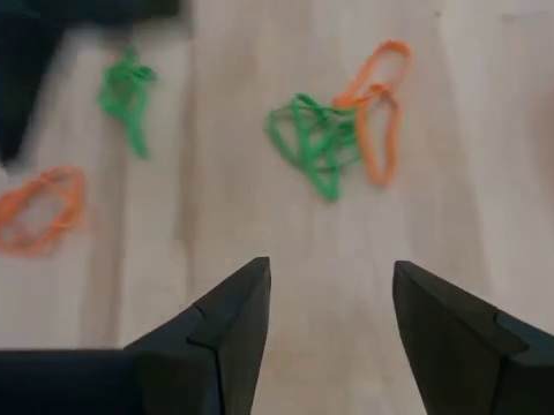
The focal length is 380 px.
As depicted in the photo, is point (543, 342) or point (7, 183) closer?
point (543, 342)

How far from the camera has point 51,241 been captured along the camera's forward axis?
0.858 feet

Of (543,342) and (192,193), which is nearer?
(543,342)

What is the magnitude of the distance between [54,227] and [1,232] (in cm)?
3.8

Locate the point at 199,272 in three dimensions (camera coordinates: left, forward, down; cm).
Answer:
(5.0, 24.5, 4.2)

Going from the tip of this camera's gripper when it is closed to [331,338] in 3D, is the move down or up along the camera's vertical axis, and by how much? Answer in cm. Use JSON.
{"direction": "down", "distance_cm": 6.1}

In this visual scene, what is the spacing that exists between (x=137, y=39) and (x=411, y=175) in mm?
234

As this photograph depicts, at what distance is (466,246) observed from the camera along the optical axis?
0.755ft

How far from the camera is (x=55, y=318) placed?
0.810 feet

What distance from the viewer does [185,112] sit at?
0.277 meters

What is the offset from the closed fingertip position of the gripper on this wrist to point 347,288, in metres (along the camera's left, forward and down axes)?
(-0.027, 0.123, 0.032)

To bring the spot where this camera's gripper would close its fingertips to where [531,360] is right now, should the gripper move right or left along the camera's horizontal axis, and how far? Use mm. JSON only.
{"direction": "right", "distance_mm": 21}

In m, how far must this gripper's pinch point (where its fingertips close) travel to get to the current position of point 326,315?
0.130

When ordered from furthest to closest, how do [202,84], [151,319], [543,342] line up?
[202,84]
[151,319]
[543,342]

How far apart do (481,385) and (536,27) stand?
306 millimetres

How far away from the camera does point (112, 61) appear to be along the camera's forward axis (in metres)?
0.296

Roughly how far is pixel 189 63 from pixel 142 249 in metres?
0.143

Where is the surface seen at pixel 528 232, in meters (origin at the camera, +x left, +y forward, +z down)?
(-0.160, 0.228, 0.016)

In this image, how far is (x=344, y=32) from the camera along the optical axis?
11.08 inches

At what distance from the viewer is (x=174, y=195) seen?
10.27 inches

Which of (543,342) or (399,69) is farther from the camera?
(399,69)

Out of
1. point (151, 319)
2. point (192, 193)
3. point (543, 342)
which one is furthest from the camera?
point (192, 193)

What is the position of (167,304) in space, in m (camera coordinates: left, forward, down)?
(0.069, 0.241, 0.062)

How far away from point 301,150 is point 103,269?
0.153 metres

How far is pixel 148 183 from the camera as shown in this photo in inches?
10.45

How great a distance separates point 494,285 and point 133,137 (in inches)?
10.20

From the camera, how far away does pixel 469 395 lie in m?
0.066
